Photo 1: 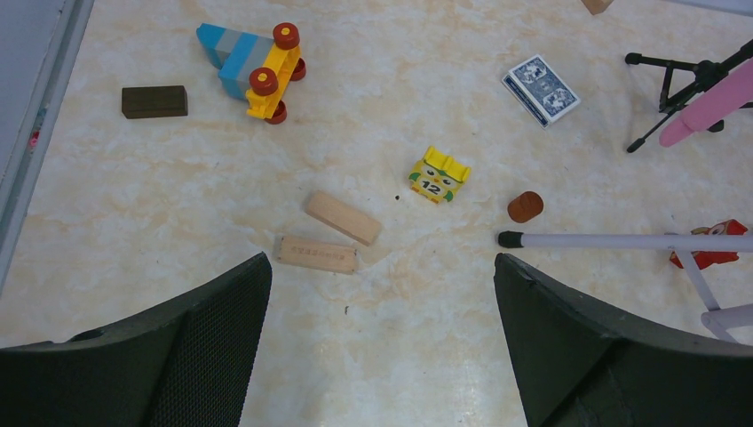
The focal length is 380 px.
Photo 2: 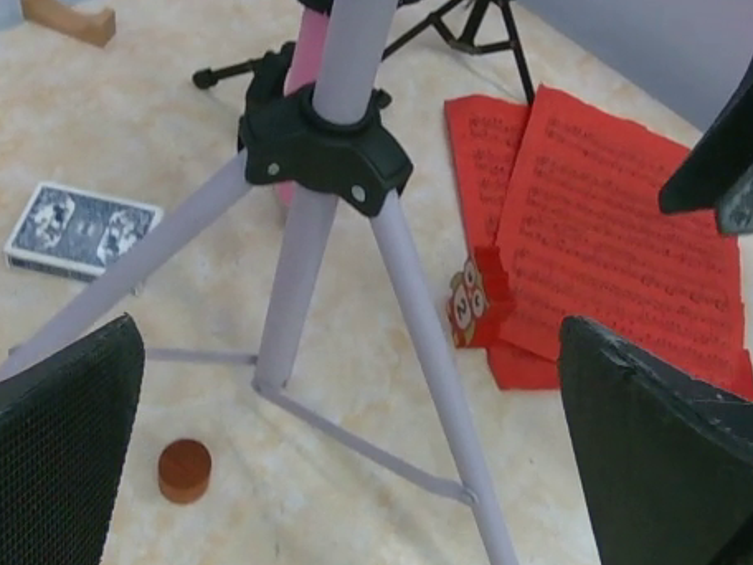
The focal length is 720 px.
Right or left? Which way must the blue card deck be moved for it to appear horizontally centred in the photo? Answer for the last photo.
right
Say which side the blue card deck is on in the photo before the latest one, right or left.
right
